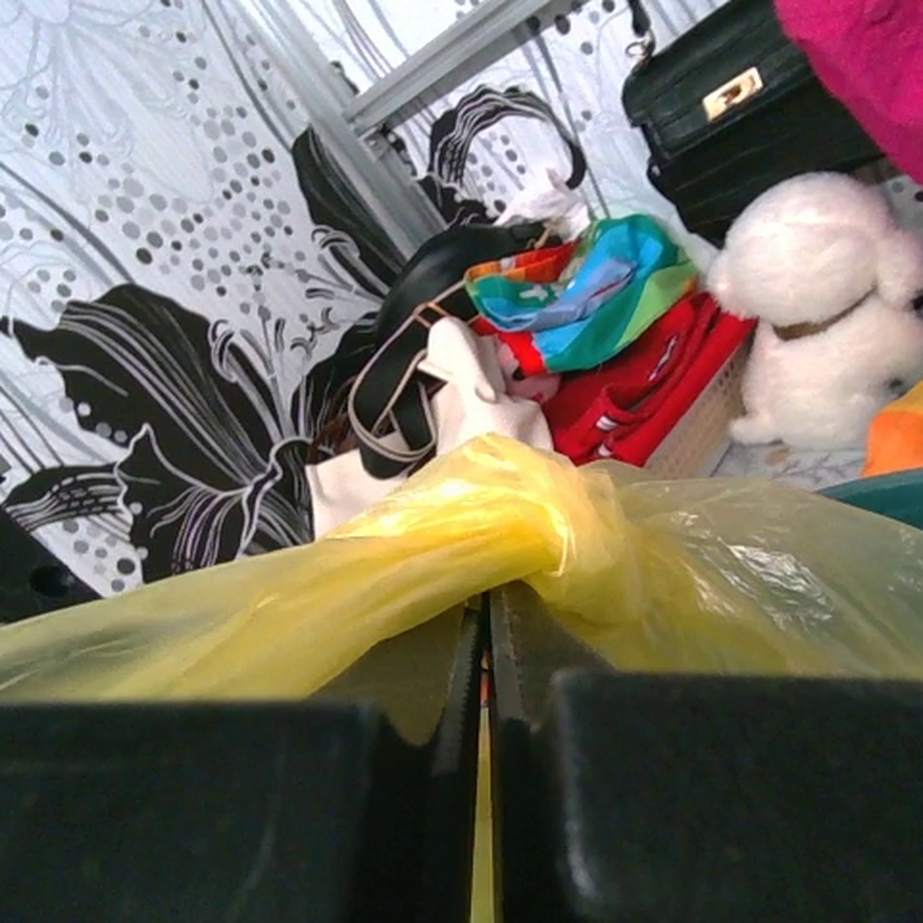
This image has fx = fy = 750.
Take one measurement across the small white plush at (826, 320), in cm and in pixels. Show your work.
Actual span ~ 21.2 cm
Endpoints: (804, 176), (846, 446)
Apparent span = sqrt((846 - 804)**2 + (446 - 176)**2) = 273 px
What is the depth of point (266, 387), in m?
0.767
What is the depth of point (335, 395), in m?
0.822
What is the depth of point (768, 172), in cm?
55.8
